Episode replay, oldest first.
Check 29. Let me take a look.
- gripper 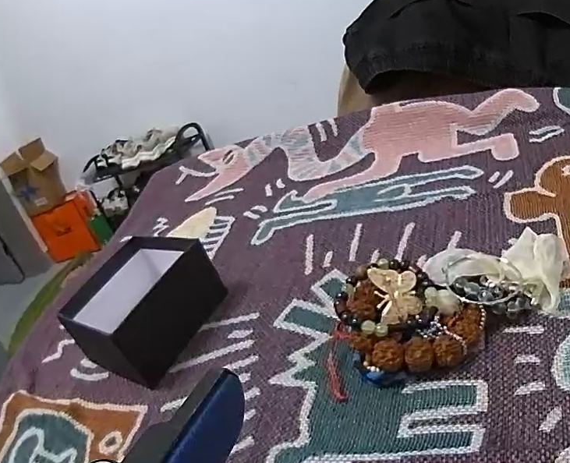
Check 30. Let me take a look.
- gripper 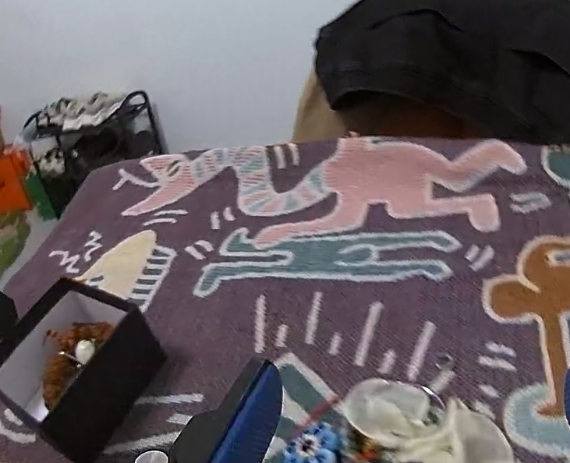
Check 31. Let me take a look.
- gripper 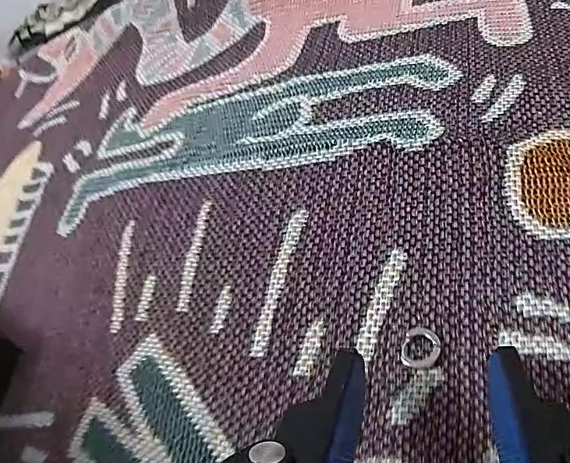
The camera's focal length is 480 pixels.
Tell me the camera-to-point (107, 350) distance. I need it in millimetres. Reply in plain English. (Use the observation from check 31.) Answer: Approximately 201 millimetres.
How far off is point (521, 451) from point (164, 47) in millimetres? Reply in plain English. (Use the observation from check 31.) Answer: About 354 millimetres apart.
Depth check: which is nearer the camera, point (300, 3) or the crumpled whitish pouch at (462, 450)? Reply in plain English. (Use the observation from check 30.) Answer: It's the crumpled whitish pouch at (462, 450).
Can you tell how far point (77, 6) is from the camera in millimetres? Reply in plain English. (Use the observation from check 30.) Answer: Roughly 1785 millimetres from the viewpoint.
